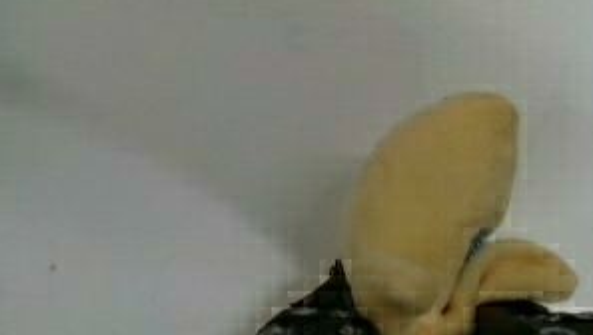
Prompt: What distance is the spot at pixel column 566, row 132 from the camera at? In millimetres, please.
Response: Its depth is about 188 millimetres.

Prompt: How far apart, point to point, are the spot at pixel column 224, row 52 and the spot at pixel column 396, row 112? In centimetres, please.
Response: They're about 5.6 centimetres apart.

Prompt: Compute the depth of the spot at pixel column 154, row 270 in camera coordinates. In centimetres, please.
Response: Roughly 18.4 centimetres.

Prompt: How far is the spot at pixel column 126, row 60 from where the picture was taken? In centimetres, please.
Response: 19.0 centimetres.

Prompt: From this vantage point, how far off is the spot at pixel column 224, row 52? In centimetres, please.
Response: About 19.0 centimetres from the camera.

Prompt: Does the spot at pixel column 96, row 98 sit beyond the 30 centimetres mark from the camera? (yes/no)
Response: no

